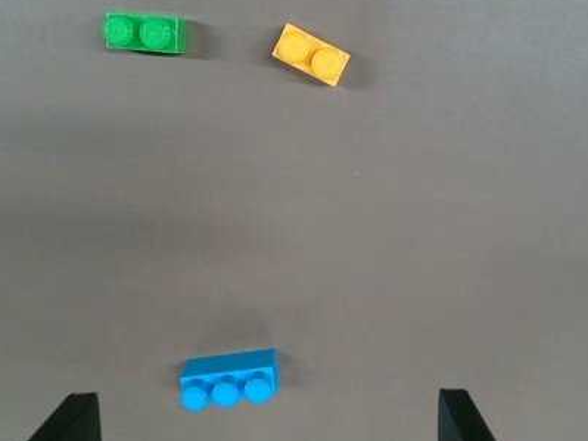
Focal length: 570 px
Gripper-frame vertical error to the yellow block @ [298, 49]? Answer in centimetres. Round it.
Up by 15 centimetres.
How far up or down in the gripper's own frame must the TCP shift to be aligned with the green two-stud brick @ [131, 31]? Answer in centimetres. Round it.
Up by 16 centimetres.
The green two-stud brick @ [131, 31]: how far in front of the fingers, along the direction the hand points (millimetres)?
338 millimetres.
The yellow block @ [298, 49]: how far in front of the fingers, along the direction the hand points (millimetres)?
342 millimetres.
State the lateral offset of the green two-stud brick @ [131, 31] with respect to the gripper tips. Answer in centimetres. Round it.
Left by 14 centimetres.
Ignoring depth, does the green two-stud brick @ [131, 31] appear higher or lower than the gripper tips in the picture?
Higher.
